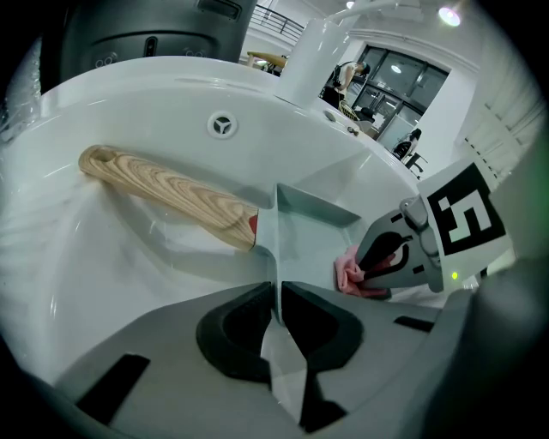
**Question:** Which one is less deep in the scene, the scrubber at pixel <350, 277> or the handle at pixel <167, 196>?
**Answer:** the handle

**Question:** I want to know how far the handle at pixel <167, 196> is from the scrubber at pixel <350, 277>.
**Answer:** about 211 mm

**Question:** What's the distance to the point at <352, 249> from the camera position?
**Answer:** about 199 mm

